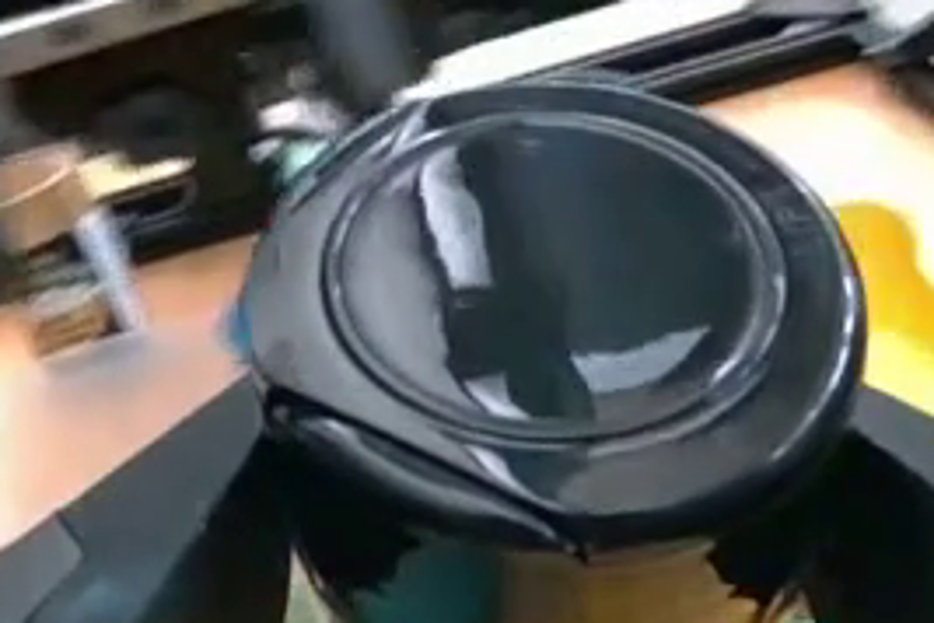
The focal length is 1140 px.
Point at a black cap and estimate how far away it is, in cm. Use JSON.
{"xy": [554, 292], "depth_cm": 7.9}
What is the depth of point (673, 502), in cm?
6.9
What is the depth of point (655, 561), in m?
0.070
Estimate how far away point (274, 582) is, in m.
0.092
